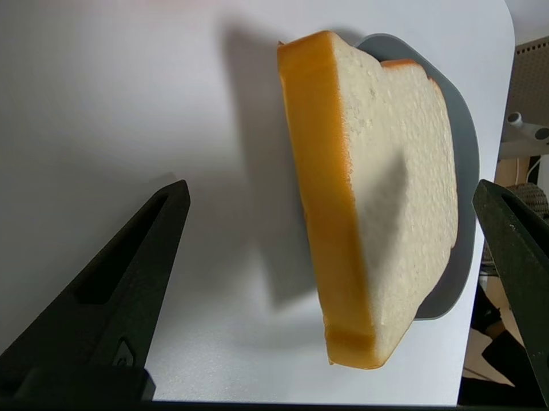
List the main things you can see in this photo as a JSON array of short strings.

["slice of bread", "grey plate", "white table", "dark gripper fingers"]

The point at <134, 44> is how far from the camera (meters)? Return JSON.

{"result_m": 0.129}

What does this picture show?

A thick slice of white bread with a golden crust rests partly on a grey plate on a white table, with two dark gripper fingers at the sides of the view.

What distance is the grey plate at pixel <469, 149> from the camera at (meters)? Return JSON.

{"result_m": 0.234}

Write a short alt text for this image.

Thick bread slice on a grey plate

